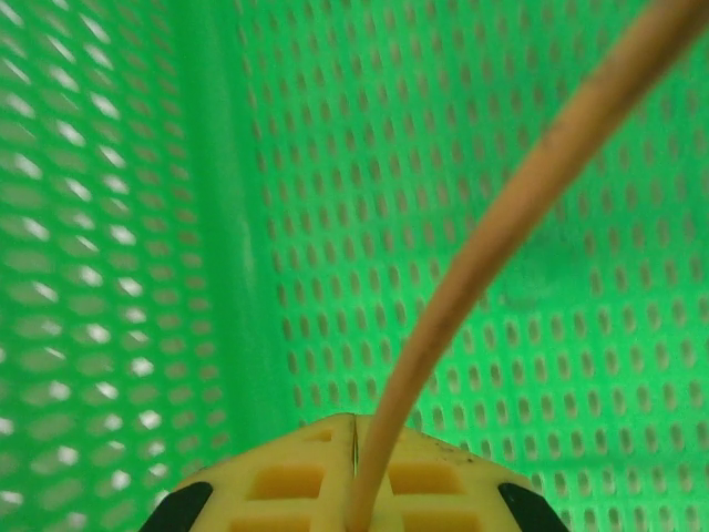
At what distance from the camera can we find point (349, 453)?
2.85 inches

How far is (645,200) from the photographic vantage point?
12.4 cm

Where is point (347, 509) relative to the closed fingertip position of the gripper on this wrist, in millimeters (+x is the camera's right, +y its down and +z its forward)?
(-2, -3, -35)

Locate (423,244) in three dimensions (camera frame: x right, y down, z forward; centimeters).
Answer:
(2.2, -0.8, 13.7)

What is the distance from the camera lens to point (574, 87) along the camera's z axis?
128 millimetres

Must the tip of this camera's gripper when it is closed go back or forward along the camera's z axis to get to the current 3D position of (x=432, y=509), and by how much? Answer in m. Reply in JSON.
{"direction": "back", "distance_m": 0.035}

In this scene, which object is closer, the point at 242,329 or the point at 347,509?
the point at 347,509

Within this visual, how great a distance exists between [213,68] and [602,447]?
0.174 metres

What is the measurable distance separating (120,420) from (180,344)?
2.7 centimetres

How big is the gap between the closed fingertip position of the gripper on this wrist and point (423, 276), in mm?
59

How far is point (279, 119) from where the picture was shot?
14.7 cm

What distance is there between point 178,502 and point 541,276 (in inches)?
4.37

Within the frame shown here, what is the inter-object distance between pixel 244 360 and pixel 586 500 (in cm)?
11.4

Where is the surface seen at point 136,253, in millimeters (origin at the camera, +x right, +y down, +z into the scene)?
(-60, -5, 119)

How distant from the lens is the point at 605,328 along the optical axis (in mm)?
126

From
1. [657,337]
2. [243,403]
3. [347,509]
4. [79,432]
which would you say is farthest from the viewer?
[243,403]

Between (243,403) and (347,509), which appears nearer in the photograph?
(347,509)

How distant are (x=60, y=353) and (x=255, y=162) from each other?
0.273 ft

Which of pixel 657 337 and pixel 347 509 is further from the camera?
pixel 657 337

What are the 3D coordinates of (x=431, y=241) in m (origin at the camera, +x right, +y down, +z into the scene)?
(0.024, -0.009, 0.137)

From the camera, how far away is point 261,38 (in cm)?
14.7

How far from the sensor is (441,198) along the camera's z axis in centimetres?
13.6

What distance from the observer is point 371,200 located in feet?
0.460

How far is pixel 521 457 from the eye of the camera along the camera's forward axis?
0.432 ft

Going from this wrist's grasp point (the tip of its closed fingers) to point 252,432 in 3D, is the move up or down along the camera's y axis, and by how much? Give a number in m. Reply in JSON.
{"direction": "down", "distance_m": 0.019}

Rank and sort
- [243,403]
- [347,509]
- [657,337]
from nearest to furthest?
[347,509] → [657,337] → [243,403]

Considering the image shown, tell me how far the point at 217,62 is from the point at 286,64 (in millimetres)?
25
